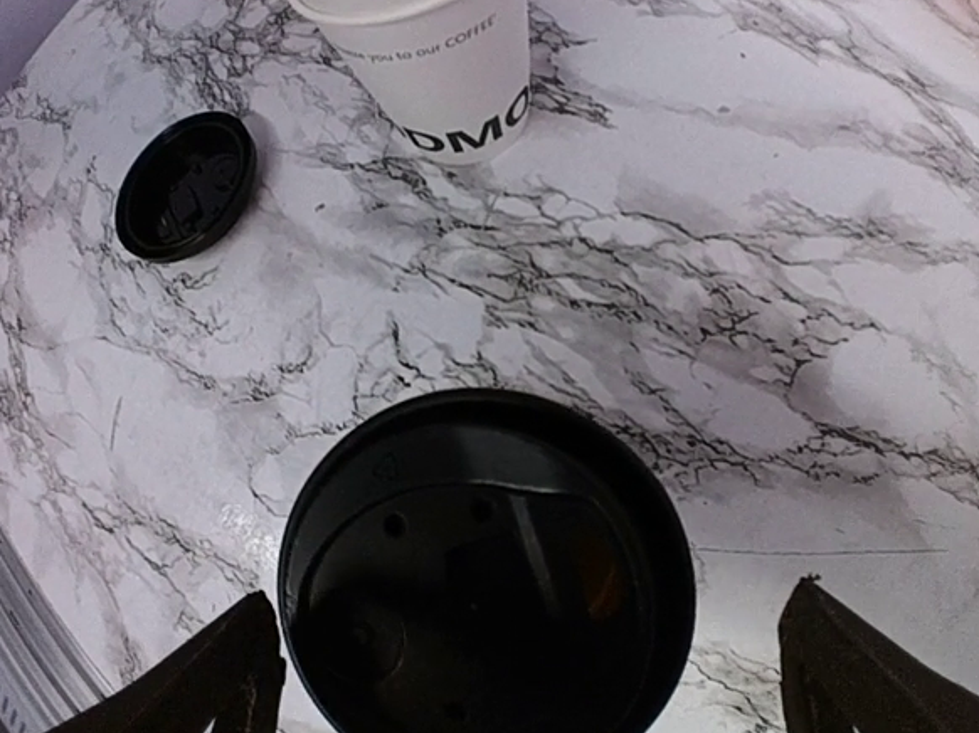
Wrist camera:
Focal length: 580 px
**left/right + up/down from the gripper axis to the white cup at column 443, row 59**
Left 28 millimeters; up 94 millimeters.

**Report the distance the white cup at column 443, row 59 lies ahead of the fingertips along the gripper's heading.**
Around 144 millimeters.

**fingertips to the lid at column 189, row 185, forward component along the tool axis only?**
Around 229 millimeters.

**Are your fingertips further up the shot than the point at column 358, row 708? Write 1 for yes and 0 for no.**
1.

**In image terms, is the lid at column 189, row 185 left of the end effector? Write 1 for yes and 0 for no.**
1

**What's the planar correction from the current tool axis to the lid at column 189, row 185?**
Left 187 millimeters; up 42 millimeters.

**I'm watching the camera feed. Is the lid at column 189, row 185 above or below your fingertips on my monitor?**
Above.

